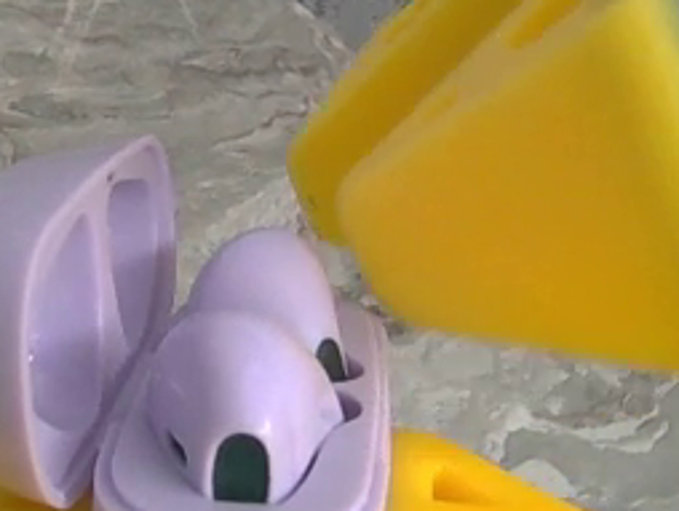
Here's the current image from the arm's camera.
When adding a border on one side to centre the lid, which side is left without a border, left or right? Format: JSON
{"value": "right"}
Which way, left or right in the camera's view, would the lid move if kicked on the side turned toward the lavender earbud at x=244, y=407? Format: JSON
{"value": "left"}
